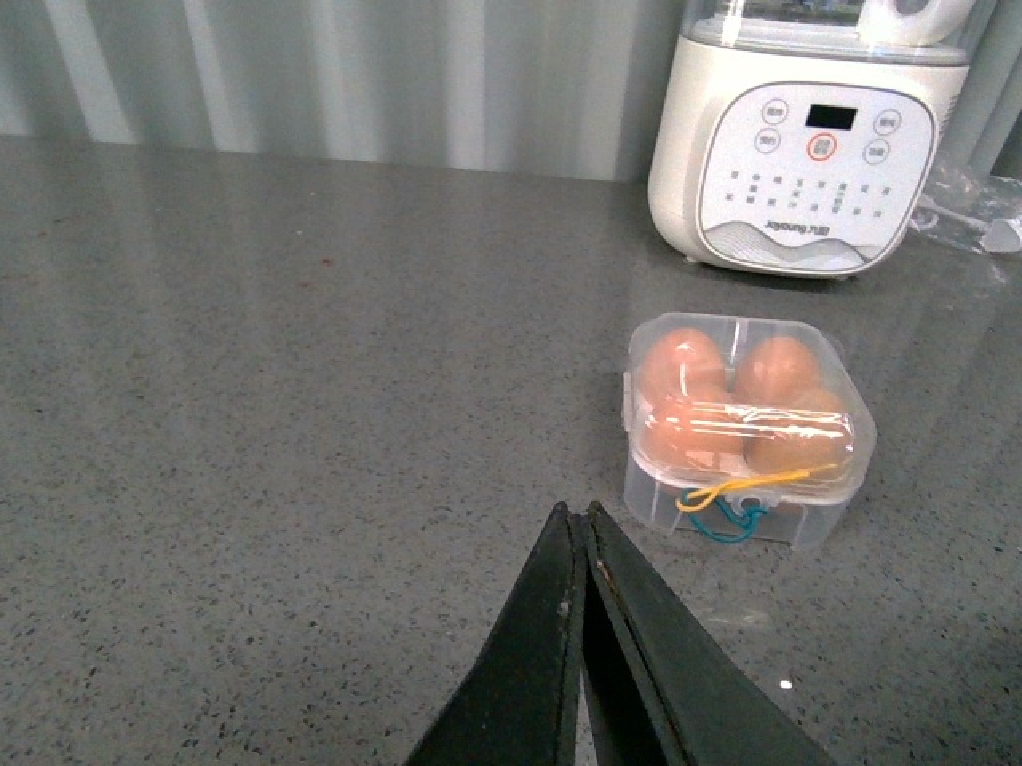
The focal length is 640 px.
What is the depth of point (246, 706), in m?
0.217
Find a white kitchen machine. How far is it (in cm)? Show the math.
Location: (807, 110)
Opposite edges: (664, 105), (935, 147)
Apparent size = √((935 − 664)² + (147 − 105)²) = 274 px
True size ≈ 19.7 cm
Distance = focal length × true size ÷ apparent size = 640 × 19.7 ÷ 274 = 46.0 cm
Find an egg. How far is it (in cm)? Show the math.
Location: (778, 371)
Opposite edges: (736, 371), (819, 371)
Apparent size = 819 − 736 = 83 px
True size ≈ 3.8 cm
Distance = focal length × true size ÷ apparent size = 640 × 3.8 ÷ 83 = 29.3 cm
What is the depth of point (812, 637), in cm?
25.1
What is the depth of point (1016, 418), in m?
0.387
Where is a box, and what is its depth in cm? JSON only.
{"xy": [746, 418], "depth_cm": 27.0}
